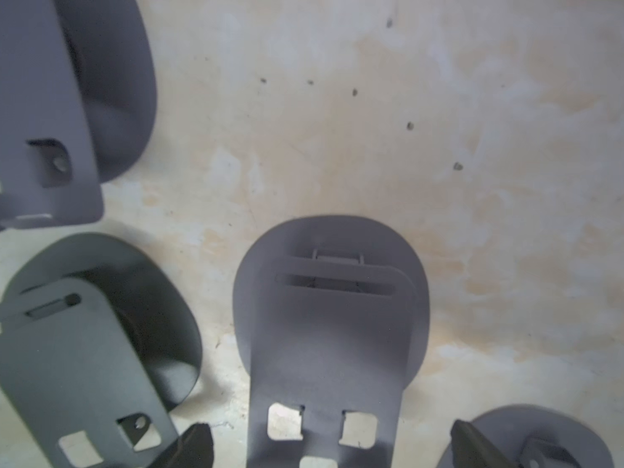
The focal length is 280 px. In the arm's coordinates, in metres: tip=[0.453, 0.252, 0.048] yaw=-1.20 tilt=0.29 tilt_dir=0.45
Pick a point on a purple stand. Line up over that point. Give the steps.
Purple stand: pixel (326, 327)
Going straight down, the gripper lands at: (335, 400)
Gap right in the image ≈ -0.003 m
Gap up in the image ≈ 0.028 m
Image right, in the arm's axes = (cos(yaw), sin(yaw)) = (cos(-1.20), sin(-1.20)) = (0.362, -0.932)
Image up, in the arm's axes = (-sin(yaw), cos(yaw)) = (0.932, 0.362)
Move = gap right · image right + gap up · image up = -0.003 · (0.362, -0.932) + 0.028 · (0.932, 0.362) = (0.025, 0.013) m
Target = tip + move = (0.453, 0.252) + (0.025, 0.013) = (0.478, 0.265) m
Distance to move = √(0.025² + 0.013²) = 0.028 m
Already lined up (within 0.02 m)? 0.028 ≥ 0.02, so no
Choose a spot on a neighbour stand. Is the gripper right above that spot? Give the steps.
Neighbour stand: pixel (78, 372)
Going straight down, the gripper lands at: (335, 400)
Gap right in the image ≈ -0.098 m
Gap up in the image ≈ 0.010 m
Image right, in the arm's axes = (cos(yaw), sin(yaw)) = (cos(-1.20), sin(-1.20)) = (0.362, -0.932)
Image up, in the arm's axes = (-sin(yaw), cos(yaw)) = (0.932, 0.362)
Move = gap right · image right + gap up · image up = -0.098 · (0.362, -0.932) + 0.010 · (0.932, 0.362) = (-0.026, 0.095) m
Target = tip + move = (0.453, 0.252) + (-0.026, 0.095) = (0.427, 0.347) m
Distance to move = √((-0.026)² + 0.095²) = 0.098 m
Lined up (within 0.02 m)? 0.098 ≥ 0.02, so no
